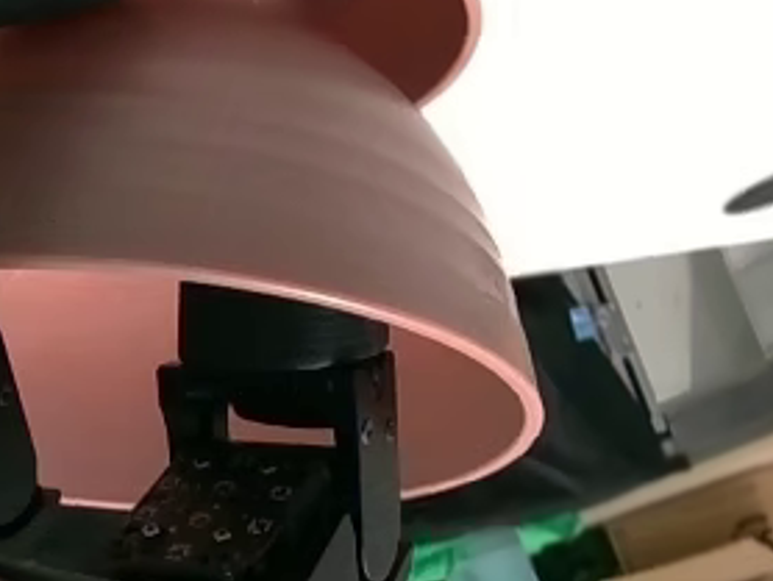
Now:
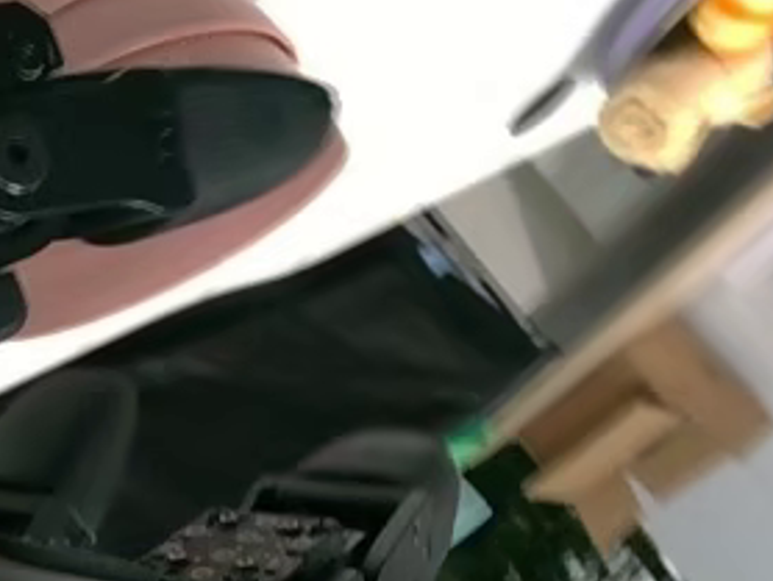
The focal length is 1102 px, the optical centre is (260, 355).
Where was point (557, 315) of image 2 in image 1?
[691, 418]
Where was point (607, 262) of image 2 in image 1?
[766, 380]
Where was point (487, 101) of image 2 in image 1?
[712, 164]
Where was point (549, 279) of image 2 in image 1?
[696, 379]
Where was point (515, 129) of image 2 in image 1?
[731, 207]
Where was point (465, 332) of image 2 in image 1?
[589, 409]
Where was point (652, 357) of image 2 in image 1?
out of view
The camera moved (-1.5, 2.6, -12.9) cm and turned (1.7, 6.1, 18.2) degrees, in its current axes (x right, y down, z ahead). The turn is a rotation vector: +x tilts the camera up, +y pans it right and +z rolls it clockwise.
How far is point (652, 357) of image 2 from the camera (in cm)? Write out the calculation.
In image 1: out of view, so can't triangulate
Depth ~ 214.3 cm
